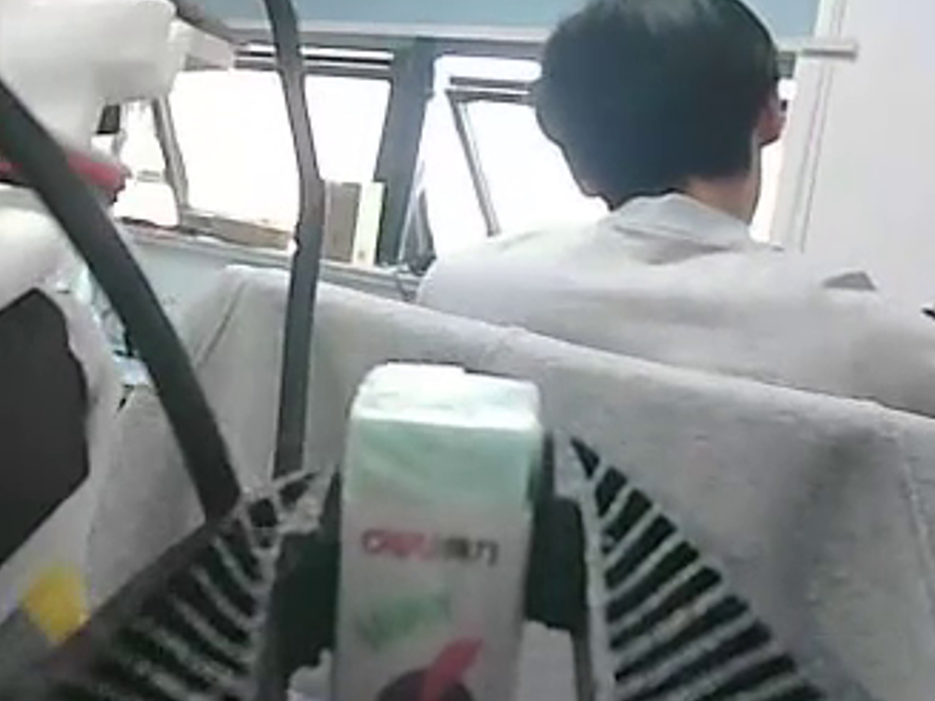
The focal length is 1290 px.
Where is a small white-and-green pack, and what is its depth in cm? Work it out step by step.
Pixel: (434, 645)
Edges: (334, 656), (516, 668)
Size in pixels = sqrt((516 - 334)^2 + (668 - 656)^2) = 182 px
Real size ≈ 1.8 cm
Depth = focal length * real size / size in pixels = 1290 * 1.8 / 182 = 12.8 cm
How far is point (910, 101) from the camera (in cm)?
186.9
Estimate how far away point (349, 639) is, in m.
0.124
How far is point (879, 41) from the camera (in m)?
1.910
